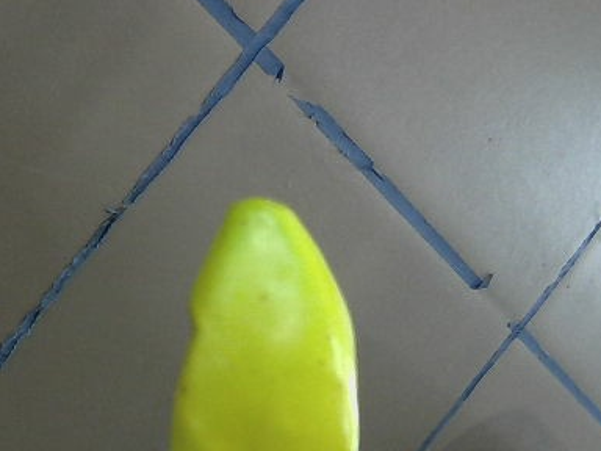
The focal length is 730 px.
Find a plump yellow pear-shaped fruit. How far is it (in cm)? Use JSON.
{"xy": [266, 400], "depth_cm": 13.1}
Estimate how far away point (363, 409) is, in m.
0.545
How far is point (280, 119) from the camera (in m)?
0.400
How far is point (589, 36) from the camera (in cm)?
50.7
